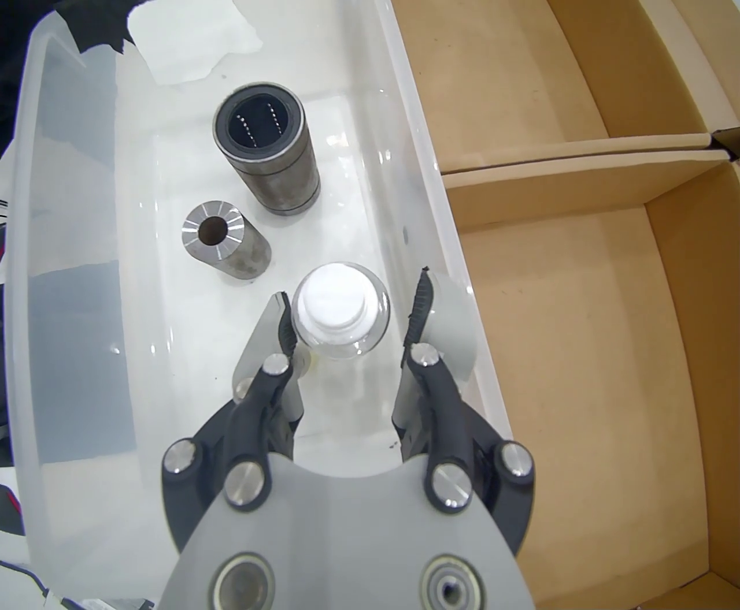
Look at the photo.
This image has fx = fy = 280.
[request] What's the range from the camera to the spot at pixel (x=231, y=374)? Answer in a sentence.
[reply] Measured from the camera, the spot at pixel (x=231, y=374) is 19.7 centimeters away.
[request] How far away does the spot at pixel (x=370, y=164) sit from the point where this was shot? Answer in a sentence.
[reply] From the lens, the spot at pixel (x=370, y=164) is about 21.2 centimeters away.
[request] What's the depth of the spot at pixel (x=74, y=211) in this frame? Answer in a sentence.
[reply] The camera sees the spot at pixel (x=74, y=211) at a depth of 21.5 centimeters.
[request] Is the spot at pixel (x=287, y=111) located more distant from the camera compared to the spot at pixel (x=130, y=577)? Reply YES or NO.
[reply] NO
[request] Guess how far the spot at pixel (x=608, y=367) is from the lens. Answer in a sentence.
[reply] The spot at pixel (x=608, y=367) has a depth from the camera of 19.2 centimeters.
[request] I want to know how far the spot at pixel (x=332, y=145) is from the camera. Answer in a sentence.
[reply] The distance from the camera to the spot at pixel (x=332, y=145) is 22.0 centimeters.
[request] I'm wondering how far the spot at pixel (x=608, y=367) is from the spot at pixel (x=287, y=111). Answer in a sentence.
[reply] Measured point to point, the spot at pixel (x=287, y=111) and the spot at pixel (x=608, y=367) are 27.6 centimeters apart.
